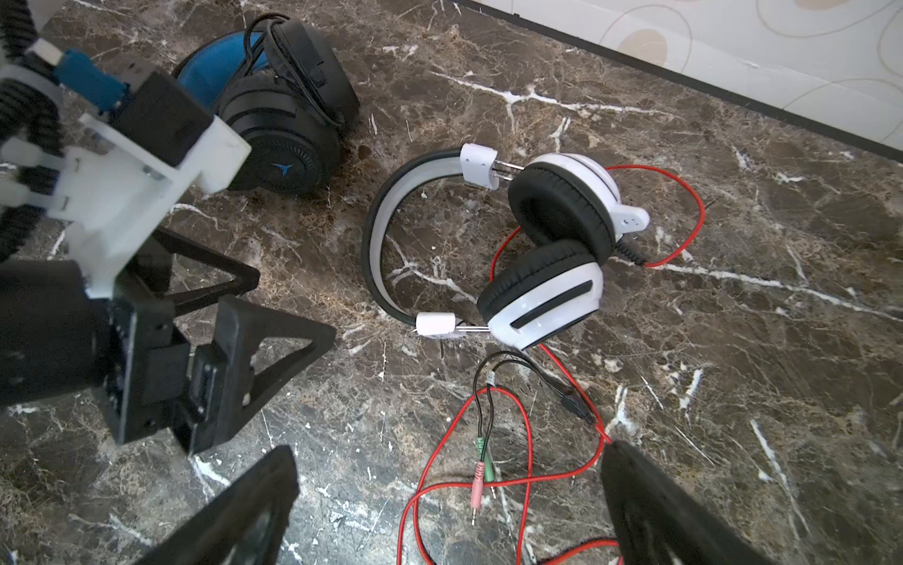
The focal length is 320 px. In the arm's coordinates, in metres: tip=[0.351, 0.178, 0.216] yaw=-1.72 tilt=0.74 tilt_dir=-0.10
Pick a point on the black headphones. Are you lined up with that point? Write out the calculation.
Black headphones: pixel (274, 85)
Going straight down, the gripper lands at: (458, 401)
Gap right in the image ≈ -0.150 m
Gap up in the image ≈ 0.242 m
Image right, in the arm's axes = (cos(yaw), sin(yaw)) = (cos(-1.72), sin(-1.72)) = (-0.149, -0.989)
Image up, in the arm's axes = (-sin(yaw), cos(yaw)) = (0.989, -0.149)
Move = gap right × image right + gap up × image up = -0.150 × (-0.149, -0.989) + 0.242 × (0.989, -0.149) = (0.262, 0.112) m
Target = tip + move = (0.351, 0.178) + (0.262, 0.112) = (0.613, 0.290) m
Length of the move = √(0.262² + 0.112²) = 0.285 m
Lined up (within 0.02 m)? 0.285 ≥ 0.02, so no
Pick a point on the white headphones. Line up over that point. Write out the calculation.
White headphones: pixel (572, 214)
Going straight down, the gripper lands at: (458, 401)
Gap right in the image ≈ 0.088 m
Gap up in the image ≈ 0.128 m
Image right, in the arm's axes = (cos(yaw), sin(yaw)) = (cos(-1.72), sin(-1.72)) = (-0.149, -0.989)
Image up, in the arm's axes = (-sin(yaw), cos(yaw)) = (0.989, -0.149)
Move = gap right × image right + gap up × image up = 0.088 × (-0.149, -0.989) + 0.128 × (0.989, -0.149) = (0.113, -0.106) m
Target = tip + move = (0.351, 0.178) + (0.113, -0.106) = (0.464, 0.072) m
Length of the move = √(0.113² + (-0.106)²) = 0.155 m
Lined up before the move (within 0.02 m)? 0.155 ≥ 0.02, so no
